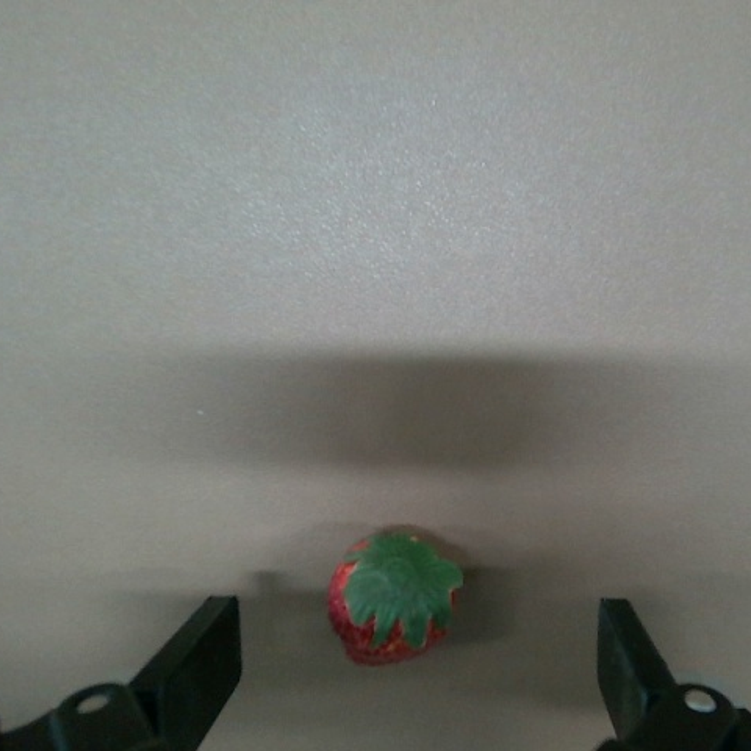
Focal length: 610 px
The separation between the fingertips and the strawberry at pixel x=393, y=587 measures 0.019m.
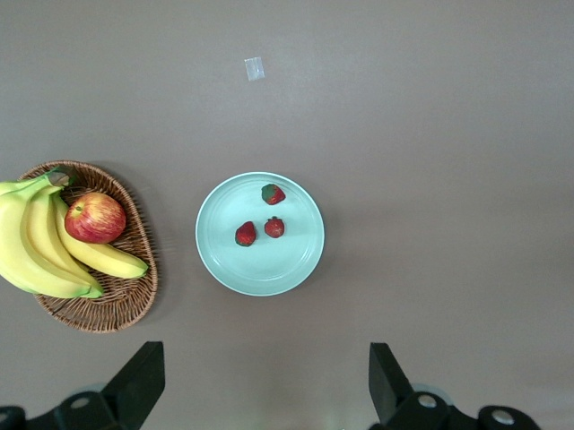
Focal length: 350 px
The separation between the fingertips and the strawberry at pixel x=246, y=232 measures 0.372m.
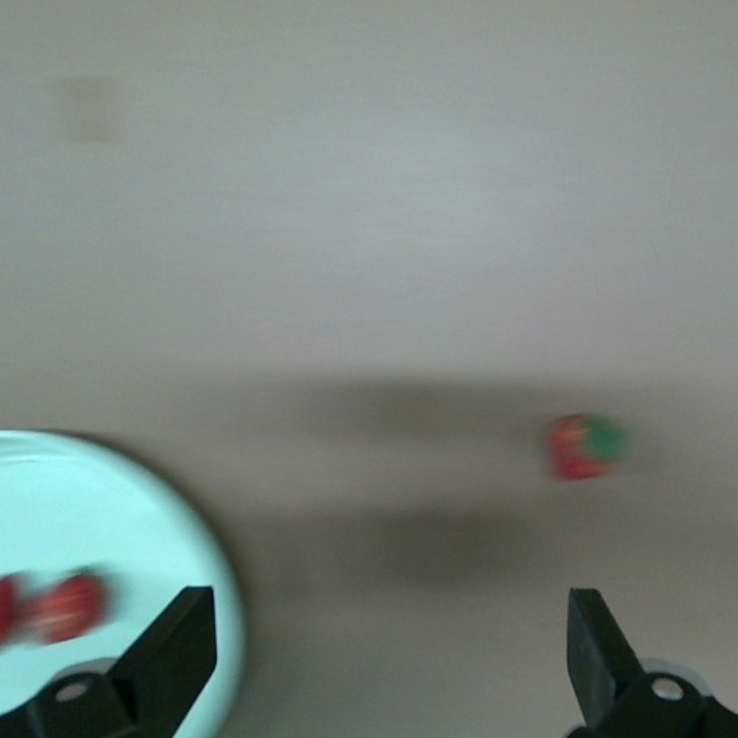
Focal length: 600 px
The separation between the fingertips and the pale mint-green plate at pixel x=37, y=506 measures 0.227m.
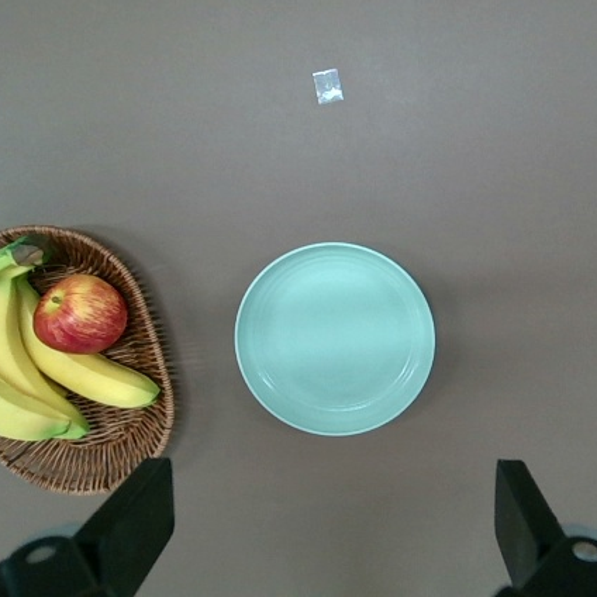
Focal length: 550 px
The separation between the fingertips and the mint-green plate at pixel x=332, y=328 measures 0.394m.
